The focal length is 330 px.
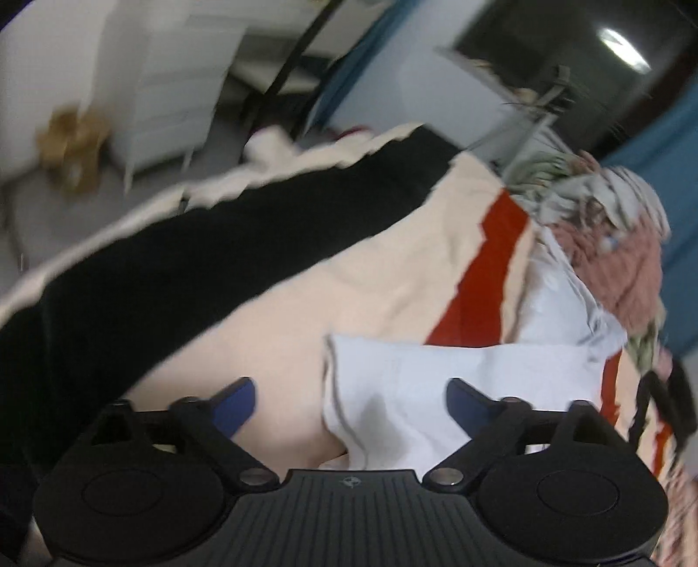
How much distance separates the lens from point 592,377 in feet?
1.47

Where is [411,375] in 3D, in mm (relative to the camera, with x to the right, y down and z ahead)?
(47, 56, 247)

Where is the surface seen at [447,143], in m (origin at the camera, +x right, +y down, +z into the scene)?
(0.195, -0.320, 0.579)

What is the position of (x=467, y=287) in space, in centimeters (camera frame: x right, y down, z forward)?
(13.6, -1.9, 36.5)

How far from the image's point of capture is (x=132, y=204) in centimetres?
93.0

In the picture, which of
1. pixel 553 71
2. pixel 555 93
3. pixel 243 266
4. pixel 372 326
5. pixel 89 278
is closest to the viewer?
pixel 89 278

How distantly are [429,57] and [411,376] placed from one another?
1763 millimetres

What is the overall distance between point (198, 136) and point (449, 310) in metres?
1.20

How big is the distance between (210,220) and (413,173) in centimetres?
29.3

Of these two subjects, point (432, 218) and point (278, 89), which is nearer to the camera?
point (432, 218)

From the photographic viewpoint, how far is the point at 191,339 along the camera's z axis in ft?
0.57

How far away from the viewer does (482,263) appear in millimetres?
413

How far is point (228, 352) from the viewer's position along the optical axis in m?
0.18

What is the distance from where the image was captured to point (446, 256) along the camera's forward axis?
1.224ft

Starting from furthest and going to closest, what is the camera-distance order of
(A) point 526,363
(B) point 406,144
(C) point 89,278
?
(B) point 406,144
(A) point 526,363
(C) point 89,278

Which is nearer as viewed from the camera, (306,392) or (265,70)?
(306,392)

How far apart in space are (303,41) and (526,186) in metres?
1.11

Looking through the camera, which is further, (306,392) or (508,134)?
(508,134)

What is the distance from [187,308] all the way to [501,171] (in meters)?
1.43

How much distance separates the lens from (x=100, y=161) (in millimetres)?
921

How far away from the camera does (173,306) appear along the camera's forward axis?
17.1 centimetres

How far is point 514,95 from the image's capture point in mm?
1255

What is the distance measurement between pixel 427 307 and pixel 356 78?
1715 millimetres
